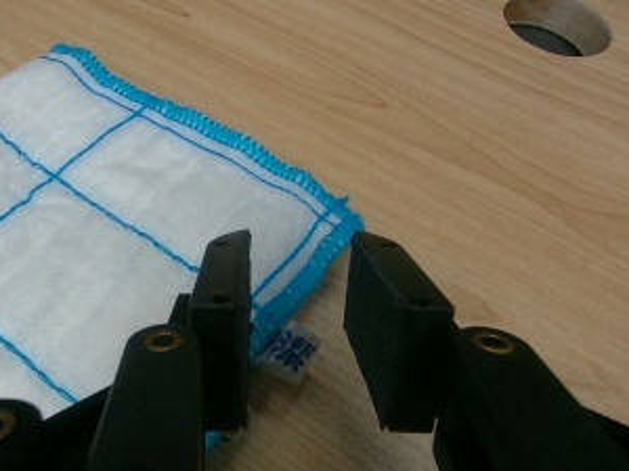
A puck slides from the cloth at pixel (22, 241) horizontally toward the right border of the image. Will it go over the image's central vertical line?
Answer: yes
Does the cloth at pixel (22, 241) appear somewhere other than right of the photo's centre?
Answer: yes
